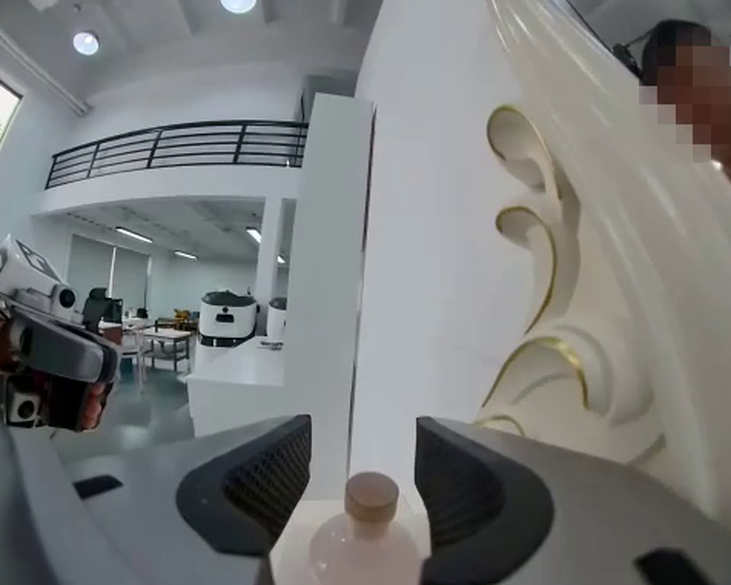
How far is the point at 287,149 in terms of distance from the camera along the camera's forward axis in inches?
121.42

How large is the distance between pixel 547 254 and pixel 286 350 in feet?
2.53

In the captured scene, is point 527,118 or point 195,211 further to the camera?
point 195,211

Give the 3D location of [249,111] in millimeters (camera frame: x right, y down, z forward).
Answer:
(-1844, -2969, 3000)

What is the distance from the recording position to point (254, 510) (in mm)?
57

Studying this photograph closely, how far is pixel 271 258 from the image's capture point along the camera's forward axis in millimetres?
2855

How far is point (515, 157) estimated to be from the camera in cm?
11.4

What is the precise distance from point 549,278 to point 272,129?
414.5cm

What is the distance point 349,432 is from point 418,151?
89.8 cm

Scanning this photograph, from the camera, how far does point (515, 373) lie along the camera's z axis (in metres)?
0.11

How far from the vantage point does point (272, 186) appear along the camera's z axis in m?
2.87

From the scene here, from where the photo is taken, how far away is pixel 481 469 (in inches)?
2.28

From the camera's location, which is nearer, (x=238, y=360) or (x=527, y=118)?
(x=527, y=118)

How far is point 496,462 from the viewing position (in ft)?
0.18

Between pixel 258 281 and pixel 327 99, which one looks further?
pixel 258 281

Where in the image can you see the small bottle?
(363, 567)

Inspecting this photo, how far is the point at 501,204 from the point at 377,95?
1.03 metres

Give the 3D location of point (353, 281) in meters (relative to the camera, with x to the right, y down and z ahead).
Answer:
(-0.040, -0.038, 0.801)
